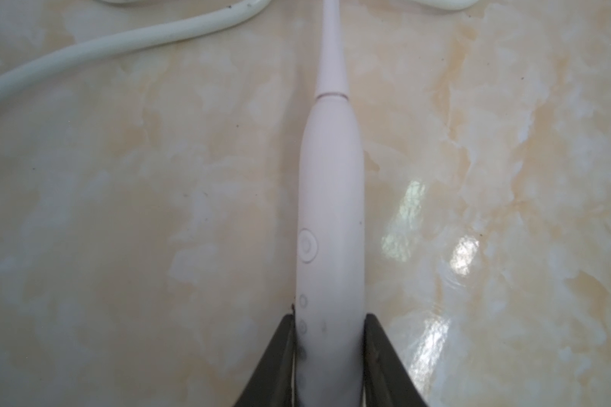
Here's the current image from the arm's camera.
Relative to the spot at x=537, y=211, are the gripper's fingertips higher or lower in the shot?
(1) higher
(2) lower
2
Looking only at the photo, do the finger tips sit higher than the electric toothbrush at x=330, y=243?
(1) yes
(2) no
2
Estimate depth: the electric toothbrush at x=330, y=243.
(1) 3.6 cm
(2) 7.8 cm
2
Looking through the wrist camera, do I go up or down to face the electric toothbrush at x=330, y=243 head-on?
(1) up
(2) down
1
